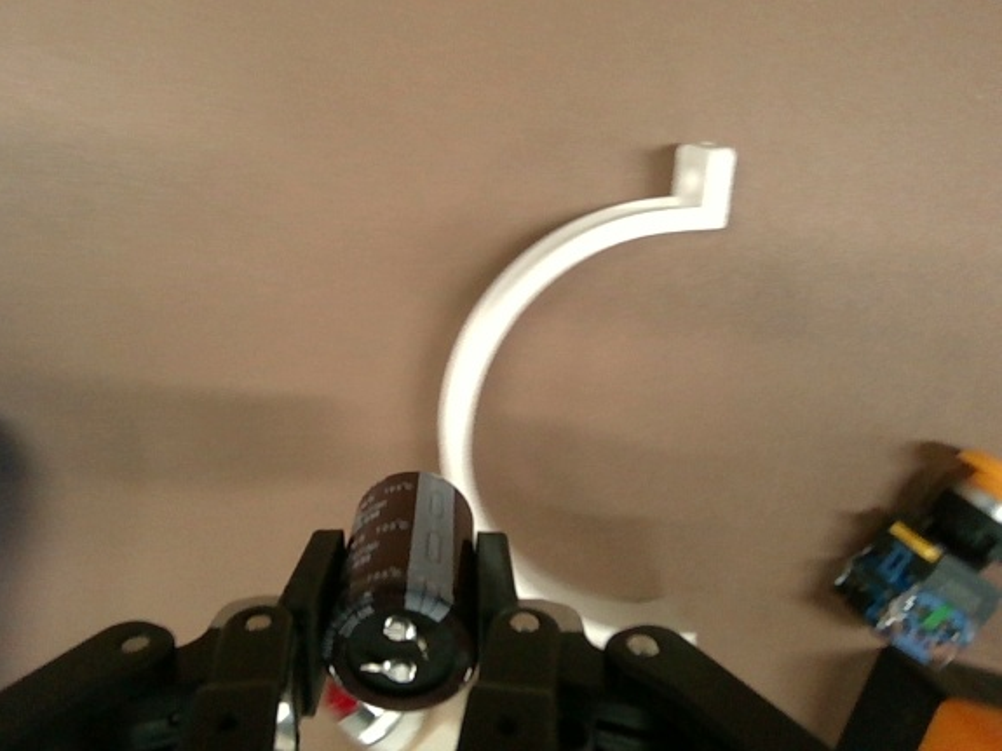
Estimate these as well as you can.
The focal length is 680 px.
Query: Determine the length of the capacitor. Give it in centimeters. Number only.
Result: 5.1
